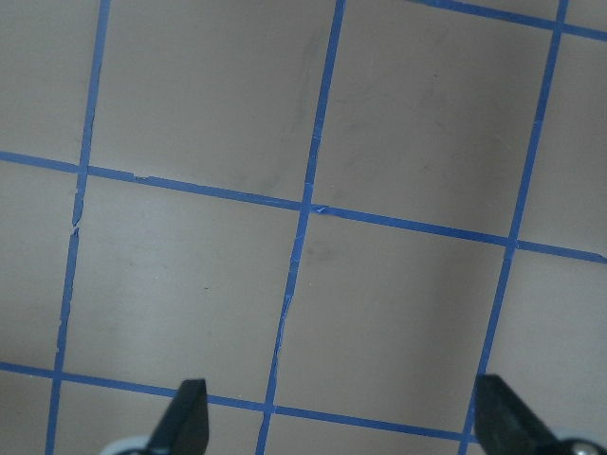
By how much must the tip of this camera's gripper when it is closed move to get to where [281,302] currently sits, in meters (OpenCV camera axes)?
(-0.039, 0.025, 0.335)

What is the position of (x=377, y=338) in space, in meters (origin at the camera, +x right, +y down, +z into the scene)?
(0.082, 0.126, 0.503)

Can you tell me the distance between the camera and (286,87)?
0.474m

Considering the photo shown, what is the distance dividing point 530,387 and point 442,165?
0.281m

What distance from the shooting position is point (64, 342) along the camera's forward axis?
0.490 meters

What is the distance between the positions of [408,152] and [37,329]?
0.455 metres

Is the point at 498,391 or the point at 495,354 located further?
the point at 495,354

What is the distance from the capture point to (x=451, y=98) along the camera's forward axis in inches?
18.91

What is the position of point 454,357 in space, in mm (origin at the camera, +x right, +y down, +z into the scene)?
(173, 149, 509)

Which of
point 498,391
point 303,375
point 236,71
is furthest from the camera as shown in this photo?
point 303,375

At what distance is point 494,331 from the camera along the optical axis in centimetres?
50.7

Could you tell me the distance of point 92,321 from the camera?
0.489m

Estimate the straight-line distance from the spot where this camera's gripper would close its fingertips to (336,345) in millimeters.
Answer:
351

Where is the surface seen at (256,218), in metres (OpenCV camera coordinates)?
(-0.053, -0.012, 0.486)

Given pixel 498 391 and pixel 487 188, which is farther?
pixel 487 188

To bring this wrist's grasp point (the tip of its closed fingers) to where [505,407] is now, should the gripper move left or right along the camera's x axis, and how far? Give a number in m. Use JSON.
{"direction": "right", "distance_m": 0.044}

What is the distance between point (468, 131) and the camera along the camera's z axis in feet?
1.589

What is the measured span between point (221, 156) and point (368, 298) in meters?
0.227

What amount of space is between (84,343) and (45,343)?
4.3 centimetres

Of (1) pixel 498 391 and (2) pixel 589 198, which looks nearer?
(1) pixel 498 391

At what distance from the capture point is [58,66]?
1.521 ft

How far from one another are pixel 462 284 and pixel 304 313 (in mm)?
182

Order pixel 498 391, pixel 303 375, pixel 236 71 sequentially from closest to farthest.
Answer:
pixel 498 391, pixel 236 71, pixel 303 375

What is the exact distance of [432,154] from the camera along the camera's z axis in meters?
0.486

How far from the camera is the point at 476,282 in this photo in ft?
1.644

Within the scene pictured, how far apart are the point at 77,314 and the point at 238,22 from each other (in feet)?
1.193

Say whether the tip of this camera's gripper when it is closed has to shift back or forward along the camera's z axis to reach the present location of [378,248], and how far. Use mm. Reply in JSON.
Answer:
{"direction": "forward", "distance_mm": 333}
